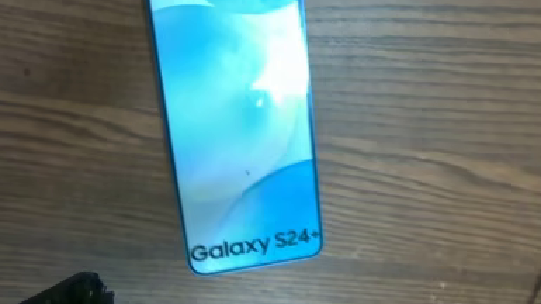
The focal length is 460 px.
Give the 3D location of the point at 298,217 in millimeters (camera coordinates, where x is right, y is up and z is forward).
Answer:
(16, -36, 255)

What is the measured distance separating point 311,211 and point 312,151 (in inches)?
1.36

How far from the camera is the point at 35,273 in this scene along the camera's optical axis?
25.8cm

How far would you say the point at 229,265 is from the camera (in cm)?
25.8

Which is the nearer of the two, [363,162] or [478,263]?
[363,162]

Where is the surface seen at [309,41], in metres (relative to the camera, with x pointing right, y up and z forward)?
(0.022, 0.060, 0.245)

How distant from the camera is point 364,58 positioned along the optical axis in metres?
0.25

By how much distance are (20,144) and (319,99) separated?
152 mm

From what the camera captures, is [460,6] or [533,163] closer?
[460,6]

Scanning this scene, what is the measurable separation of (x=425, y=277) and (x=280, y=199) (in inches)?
4.43

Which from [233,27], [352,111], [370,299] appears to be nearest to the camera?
[233,27]

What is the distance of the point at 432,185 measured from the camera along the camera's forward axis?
10.65 inches

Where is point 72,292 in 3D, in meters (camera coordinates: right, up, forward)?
(-0.036, -0.026, 0.090)

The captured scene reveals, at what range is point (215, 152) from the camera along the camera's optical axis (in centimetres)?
24.3

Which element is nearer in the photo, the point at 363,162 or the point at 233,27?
the point at 233,27

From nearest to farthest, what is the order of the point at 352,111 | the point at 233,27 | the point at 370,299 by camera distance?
the point at 233,27 < the point at 352,111 < the point at 370,299

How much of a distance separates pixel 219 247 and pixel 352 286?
0.09m

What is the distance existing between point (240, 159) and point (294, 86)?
4.8 cm

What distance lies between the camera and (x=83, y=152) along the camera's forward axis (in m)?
0.25

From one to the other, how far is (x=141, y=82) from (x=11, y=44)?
0.196ft

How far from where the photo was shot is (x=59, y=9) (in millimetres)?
231

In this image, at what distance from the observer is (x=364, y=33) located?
24.7 cm

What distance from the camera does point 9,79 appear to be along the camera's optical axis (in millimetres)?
236
